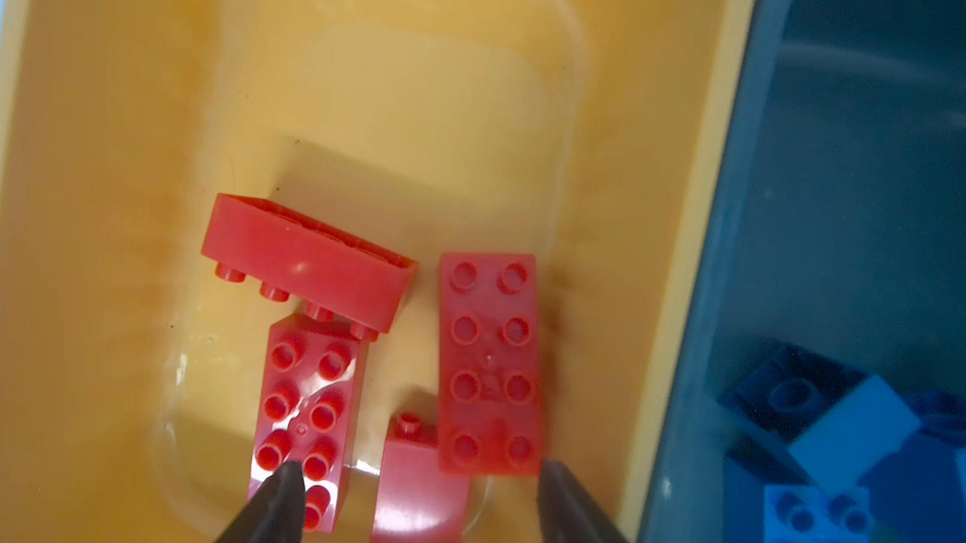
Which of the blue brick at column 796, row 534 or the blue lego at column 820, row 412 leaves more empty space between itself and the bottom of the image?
the blue lego
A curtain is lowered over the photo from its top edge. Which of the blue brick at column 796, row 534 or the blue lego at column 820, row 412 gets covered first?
the blue lego
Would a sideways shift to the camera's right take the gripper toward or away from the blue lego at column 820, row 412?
toward
